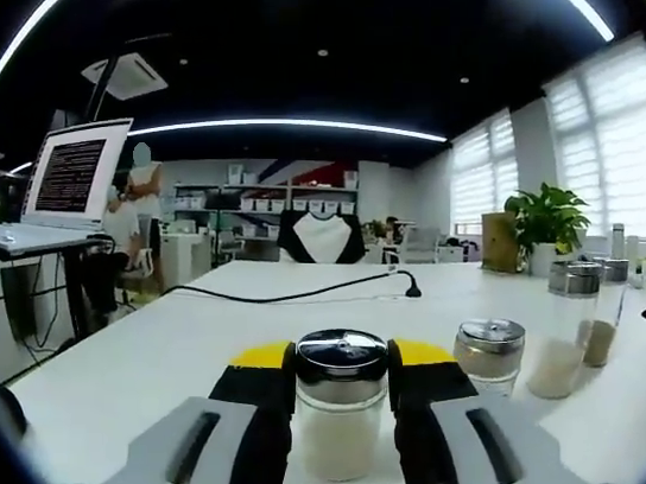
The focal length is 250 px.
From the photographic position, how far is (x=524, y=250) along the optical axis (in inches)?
29.10

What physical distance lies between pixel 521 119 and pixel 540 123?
1.102 feet

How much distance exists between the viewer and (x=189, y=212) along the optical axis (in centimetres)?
478.4

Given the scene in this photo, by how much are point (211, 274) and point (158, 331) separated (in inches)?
17.53

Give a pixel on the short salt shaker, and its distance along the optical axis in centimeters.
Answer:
(340, 403), 8.9 centimeters

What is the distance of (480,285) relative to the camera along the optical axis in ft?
1.997

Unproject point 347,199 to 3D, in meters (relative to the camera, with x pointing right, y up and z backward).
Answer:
(0.490, 0.855, -5.003)

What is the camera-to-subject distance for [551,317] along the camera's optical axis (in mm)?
287

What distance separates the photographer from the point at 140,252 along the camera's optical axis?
1.770 meters

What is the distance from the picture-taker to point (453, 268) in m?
0.964

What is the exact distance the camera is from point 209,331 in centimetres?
30.1

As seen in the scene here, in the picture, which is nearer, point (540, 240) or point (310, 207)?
point (540, 240)

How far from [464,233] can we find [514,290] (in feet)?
11.336

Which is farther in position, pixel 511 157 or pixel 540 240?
pixel 511 157

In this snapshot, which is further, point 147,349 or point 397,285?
point 397,285

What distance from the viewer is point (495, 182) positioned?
106.61 inches

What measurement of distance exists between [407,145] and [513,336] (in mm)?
5221

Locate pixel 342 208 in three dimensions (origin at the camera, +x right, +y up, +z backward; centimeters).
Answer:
(39.0, 67.9, -497.5)

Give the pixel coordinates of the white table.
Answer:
(134, 354)
